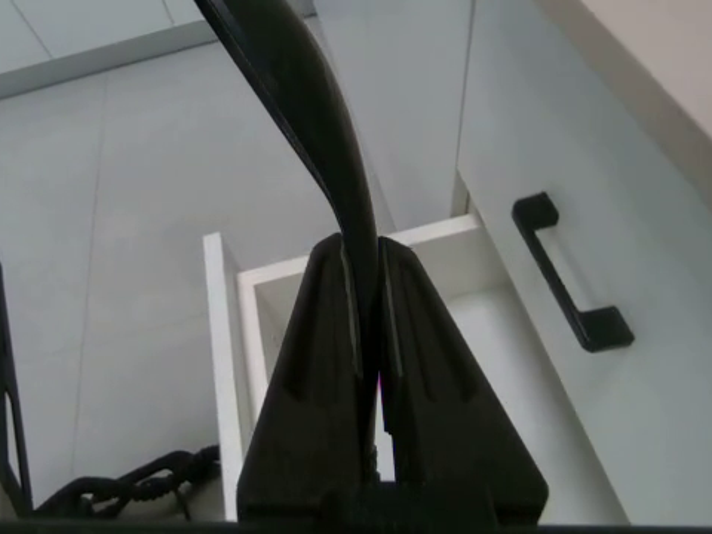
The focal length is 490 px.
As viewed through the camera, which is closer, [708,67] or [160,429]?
[708,67]

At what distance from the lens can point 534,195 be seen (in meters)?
0.28

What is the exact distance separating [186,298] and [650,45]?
3.278ft

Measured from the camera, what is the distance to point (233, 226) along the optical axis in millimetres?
1107

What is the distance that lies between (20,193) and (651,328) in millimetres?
1557

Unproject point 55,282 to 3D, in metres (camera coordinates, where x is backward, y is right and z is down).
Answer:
(-1.122, -0.727, 0.038)

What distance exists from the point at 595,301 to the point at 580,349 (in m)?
0.05

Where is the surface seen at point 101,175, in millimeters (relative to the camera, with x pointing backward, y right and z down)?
(-1283, -700, -251)

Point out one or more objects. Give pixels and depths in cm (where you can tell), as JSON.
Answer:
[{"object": "open drawer", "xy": [224, 341], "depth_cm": 38.9}, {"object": "spoon", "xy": [298, 104]}]

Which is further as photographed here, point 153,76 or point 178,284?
point 153,76

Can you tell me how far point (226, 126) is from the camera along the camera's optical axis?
1289 millimetres

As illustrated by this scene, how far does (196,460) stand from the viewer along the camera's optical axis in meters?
0.69

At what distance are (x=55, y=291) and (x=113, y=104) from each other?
652 mm

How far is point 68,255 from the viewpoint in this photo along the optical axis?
3.799 feet

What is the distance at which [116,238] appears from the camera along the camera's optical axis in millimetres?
1157

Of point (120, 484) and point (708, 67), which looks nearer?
point (708, 67)

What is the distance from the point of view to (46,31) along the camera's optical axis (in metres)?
1.30

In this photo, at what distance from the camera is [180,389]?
0.93 m
